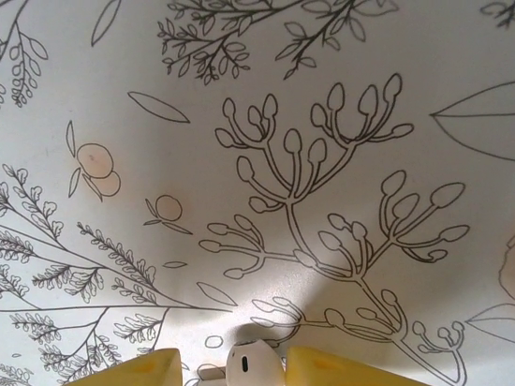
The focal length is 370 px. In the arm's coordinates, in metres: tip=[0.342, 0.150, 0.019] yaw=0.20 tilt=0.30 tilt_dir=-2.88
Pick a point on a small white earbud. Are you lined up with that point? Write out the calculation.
Small white earbud: pixel (255, 381)
Where the gripper would land: (236, 356)
Offset right in the image ≈ 0.006 m
Offset up in the image ≈ -0.005 m
Image right, in the arm's axes = (cos(yaw), sin(yaw)) = (cos(0.20), sin(0.20)) = (0.980, 0.199)
Image up, in the arm's axes = (-sin(yaw), cos(yaw)) = (-0.199, 0.980)
Move = offset right × image right + offset up × image up = 0.006 × (0.980, 0.199) + (-0.005) × (-0.199, 0.980) = (0.007, -0.004) m
New position = tip + move = (0.342, 0.150) + (0.007, -0.004) = (0.349, 0.146) m
Length of the move = √(0.007² + (-0.004)²) = 0.008 m
Lined up (within 0.02 m)? 0.008 < 0.02, so yes
